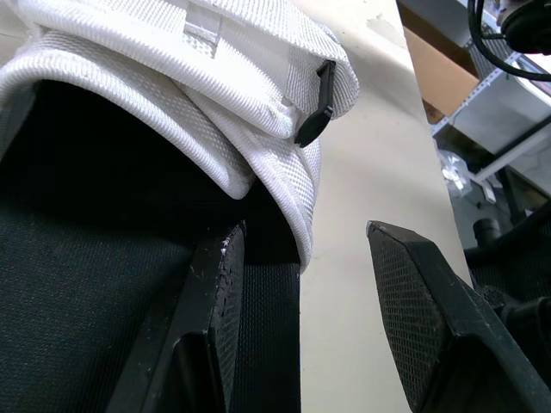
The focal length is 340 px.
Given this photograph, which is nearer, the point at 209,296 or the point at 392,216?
the point at 209,296

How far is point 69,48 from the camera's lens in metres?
0.064

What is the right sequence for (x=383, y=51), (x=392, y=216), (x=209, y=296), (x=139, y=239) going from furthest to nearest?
(x=383, y=51) → (x=392, y=216) → (x=139, y=239) → (x=209, y=296)

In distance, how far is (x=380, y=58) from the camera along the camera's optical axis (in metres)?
0.322

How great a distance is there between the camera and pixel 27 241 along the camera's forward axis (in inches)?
3.11

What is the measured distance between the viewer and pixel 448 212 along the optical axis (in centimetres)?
22.1

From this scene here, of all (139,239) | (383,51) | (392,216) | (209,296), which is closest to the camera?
(209,296)

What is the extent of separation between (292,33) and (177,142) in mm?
37

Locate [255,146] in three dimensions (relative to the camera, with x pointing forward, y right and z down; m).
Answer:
(0.082, -0.005, -0.015)

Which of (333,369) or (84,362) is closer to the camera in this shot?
(84,362)

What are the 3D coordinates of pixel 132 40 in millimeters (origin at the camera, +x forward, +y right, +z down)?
(63, -28, -32)

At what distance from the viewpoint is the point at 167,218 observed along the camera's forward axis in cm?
9.1

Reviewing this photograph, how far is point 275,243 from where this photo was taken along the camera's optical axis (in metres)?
0.101

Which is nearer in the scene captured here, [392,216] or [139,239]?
[139,239]

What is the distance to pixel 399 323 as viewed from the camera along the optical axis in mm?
75

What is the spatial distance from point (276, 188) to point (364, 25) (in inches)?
13.43

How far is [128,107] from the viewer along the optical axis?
6.8cm

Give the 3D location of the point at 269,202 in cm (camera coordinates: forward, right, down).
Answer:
(9.5, -0.2, -0.1)

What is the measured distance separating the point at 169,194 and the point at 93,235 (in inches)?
0.84

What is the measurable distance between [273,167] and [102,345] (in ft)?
0.184

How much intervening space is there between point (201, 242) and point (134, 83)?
0.037m

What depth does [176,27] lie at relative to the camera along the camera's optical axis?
0.071 m

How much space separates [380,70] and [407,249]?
27.3cm
